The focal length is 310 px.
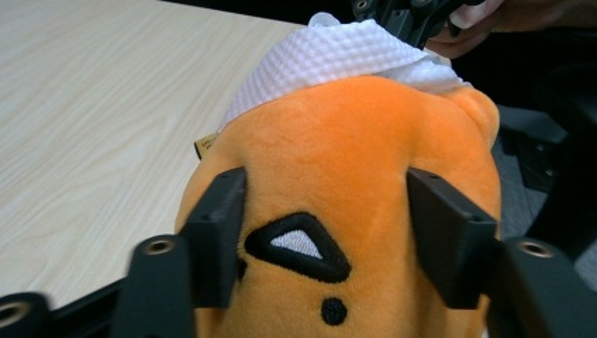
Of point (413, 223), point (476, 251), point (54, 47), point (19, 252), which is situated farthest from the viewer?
point (54, 47)

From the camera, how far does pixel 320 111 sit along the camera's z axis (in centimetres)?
10.9

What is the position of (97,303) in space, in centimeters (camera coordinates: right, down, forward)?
(-4.0, 2.7, 6.0)

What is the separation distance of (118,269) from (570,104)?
32.1 cm

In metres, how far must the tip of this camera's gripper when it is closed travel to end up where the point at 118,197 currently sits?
0.148

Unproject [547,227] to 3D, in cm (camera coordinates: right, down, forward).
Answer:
(26.2, 6.1, 32.0)

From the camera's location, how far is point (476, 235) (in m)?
0.068

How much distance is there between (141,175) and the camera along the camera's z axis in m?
0.205

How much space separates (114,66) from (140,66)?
0.023m

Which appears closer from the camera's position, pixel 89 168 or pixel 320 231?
pixel 320 231

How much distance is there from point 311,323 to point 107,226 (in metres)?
0.153

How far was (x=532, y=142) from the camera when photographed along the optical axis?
124.9 centimetres

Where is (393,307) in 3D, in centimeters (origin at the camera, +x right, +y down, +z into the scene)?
(2.5, 3.7, 8.1)

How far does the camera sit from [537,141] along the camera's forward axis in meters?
1.258

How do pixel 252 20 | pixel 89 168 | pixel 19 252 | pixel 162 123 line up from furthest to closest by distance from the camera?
pixel 252 20 → pixel 162 123 → pixel 89 168 → pixel 19 252

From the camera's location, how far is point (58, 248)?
168 millimetres

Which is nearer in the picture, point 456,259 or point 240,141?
point 456,259

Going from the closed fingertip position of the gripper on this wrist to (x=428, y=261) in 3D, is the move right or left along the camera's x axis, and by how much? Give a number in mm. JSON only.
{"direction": "right", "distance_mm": 25}

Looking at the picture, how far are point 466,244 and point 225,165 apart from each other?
0.229 feet

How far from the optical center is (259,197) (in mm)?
88

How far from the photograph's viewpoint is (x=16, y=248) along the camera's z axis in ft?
0.546

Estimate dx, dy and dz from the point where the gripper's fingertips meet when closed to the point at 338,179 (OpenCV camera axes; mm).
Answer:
(2, 1, -24)

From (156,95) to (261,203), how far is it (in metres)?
0.222

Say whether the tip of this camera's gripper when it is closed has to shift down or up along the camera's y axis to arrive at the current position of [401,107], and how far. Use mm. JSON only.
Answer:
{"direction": "up", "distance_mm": 21}

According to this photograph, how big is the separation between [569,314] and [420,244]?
3.8 centimetres

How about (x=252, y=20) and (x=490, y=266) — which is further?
(x=252, y=20)

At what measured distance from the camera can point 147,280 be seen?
2.12 inches
